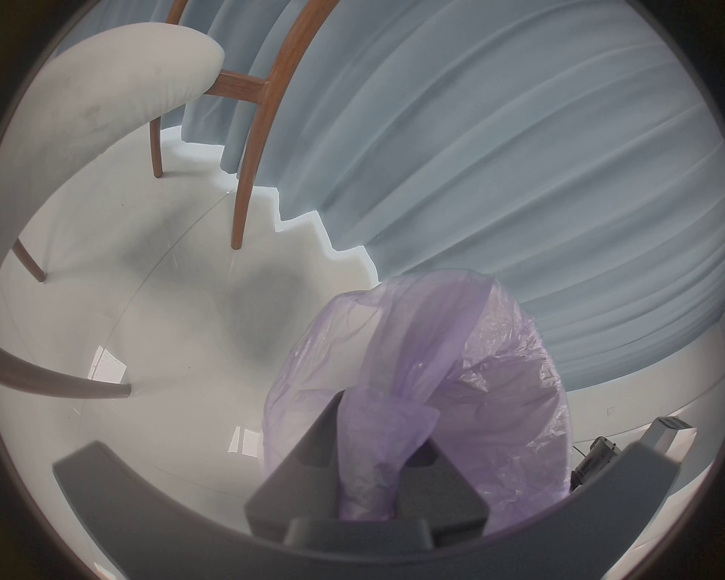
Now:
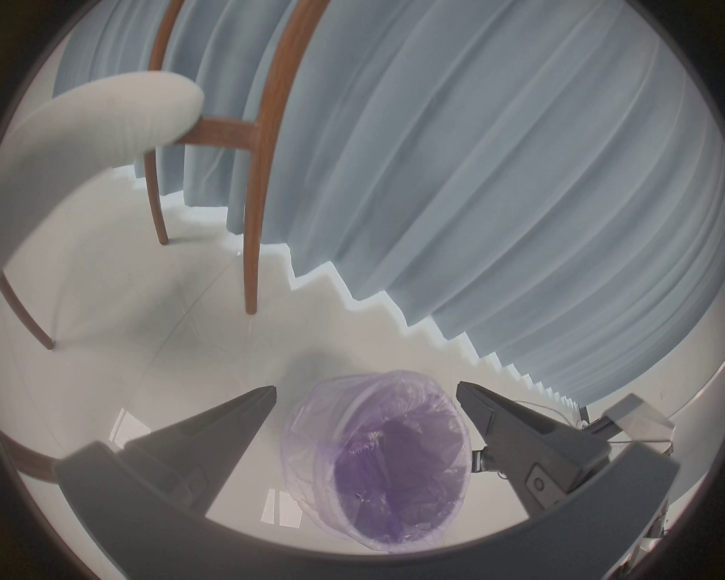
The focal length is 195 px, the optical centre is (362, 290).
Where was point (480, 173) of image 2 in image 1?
[470, 154]
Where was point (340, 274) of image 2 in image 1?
[323, 223]
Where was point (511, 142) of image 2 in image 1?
[507, 133]
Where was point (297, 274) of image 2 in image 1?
[283, 218]
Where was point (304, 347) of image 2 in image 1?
[281, 286]
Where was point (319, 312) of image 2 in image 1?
[299, 256]
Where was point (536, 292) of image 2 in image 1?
[502, 276]
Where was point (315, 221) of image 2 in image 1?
[307, 170]
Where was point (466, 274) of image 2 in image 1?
[439, 244]
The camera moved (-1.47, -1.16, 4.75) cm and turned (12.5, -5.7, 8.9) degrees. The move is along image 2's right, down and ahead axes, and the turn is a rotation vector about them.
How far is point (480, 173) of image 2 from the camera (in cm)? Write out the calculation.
Same point in image 1: (470, 154)
Lens distortion: too large to triangulate
Depth ≈ 32.0 cm
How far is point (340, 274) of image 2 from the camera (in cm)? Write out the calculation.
Same point in image 1: (323, 223)
Lens distortion: small
Corrected for the turn = (323, 223) rotated by (-12.5, 5.7, -8.9) degrees = (338, 273)
Disparity in x = 338 - 340 = -2 px, too small to triangulate
Depth ≈ 57.7 cm
